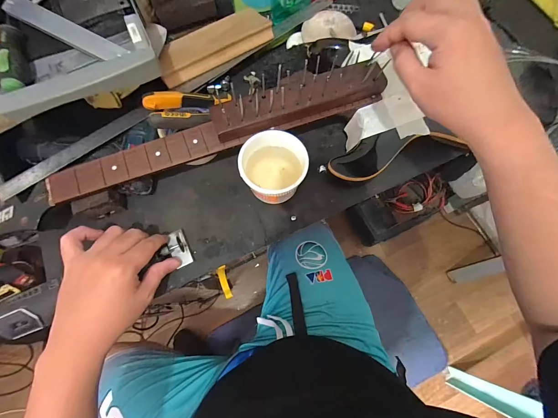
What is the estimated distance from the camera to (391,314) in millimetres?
1131

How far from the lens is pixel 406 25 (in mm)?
269

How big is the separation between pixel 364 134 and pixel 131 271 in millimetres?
363

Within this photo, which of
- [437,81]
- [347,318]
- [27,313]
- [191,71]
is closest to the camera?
[437,81]

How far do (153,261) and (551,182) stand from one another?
1.451 feet

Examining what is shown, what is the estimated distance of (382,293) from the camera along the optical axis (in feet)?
3.76

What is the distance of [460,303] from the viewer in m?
1.12

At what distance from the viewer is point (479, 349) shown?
40.79 inches

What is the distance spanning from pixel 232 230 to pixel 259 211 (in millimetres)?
50

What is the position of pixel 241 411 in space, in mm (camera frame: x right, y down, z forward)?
(-45, 247, 341)

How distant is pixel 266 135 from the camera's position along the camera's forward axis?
0.39 m

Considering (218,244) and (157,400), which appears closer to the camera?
(218,244)

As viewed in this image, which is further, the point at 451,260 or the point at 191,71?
the point at 451,260

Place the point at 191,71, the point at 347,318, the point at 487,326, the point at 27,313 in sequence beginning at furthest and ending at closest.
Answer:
the point at 487,326 > the point at 347,318 > the point at 191,71 > the point at 27,313

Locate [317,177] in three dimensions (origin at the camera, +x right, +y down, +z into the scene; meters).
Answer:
(0.061, -0.050, 0.440)

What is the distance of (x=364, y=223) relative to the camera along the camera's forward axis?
1089 millimetres

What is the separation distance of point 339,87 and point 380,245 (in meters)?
0.88

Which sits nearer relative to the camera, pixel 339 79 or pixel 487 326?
pixel 339 79

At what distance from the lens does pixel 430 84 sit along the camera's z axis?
0.27m

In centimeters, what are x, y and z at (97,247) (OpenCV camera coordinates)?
(-21.7, 4.6, 33.5)

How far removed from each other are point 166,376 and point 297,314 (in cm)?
28.9

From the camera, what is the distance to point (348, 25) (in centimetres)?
52.8

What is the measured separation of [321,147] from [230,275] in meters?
0.82
